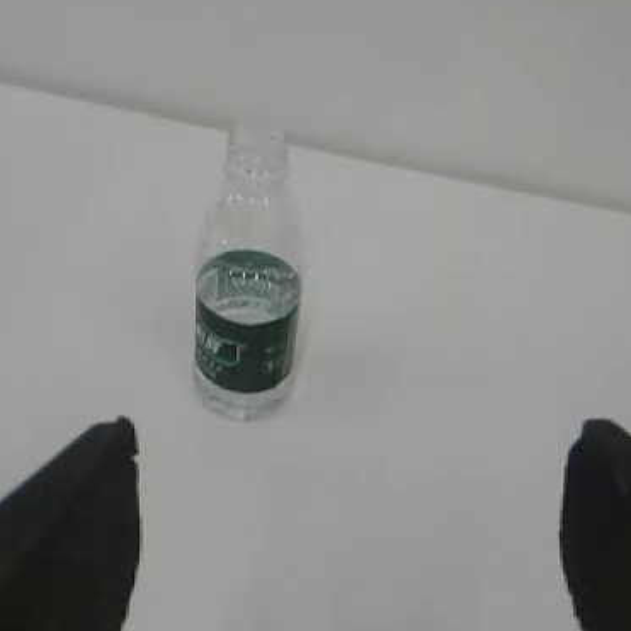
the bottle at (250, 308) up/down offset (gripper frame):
Down by 0.122 m.
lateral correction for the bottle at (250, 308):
Left.
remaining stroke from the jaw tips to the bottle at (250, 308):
0.291 m.
